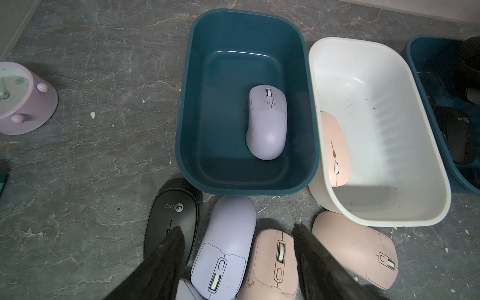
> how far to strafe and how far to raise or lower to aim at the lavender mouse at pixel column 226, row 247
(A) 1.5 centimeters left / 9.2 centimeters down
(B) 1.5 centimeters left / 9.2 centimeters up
A
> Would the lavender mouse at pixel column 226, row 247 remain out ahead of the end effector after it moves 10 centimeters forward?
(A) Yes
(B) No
B
